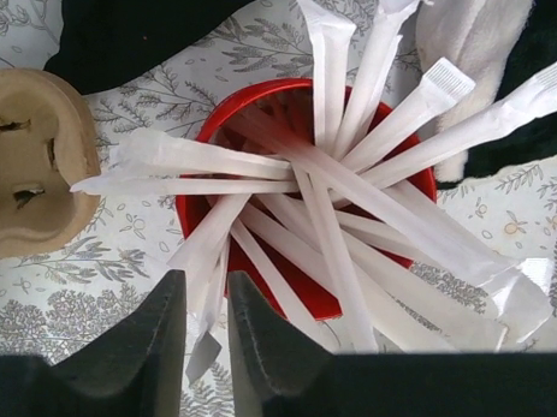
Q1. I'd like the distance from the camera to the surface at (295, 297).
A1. approximately 0.230 m

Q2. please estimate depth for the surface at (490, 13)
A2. approximately 0.273 m

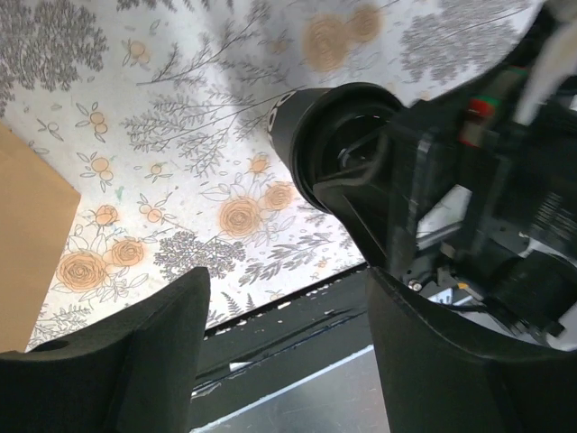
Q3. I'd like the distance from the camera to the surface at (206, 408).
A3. approximately 0.449 m

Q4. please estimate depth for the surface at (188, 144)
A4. approximately 0.333 m

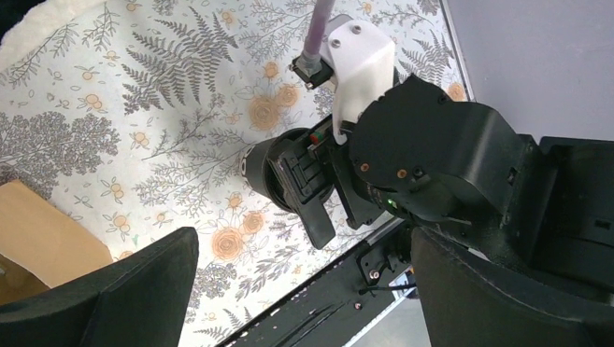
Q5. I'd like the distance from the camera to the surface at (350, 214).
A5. approximately 0.316 m

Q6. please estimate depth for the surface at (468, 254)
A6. approximately 0.110 m

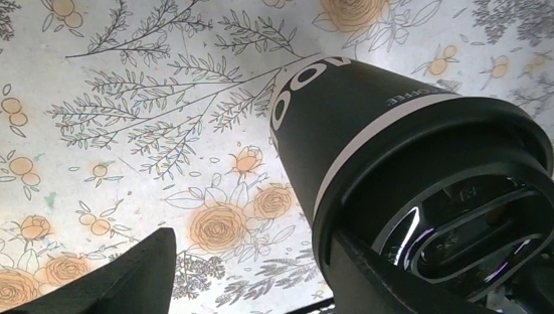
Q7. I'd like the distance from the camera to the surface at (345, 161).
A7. approximately 0.140 m

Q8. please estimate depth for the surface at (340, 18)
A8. approximately 0.252 m

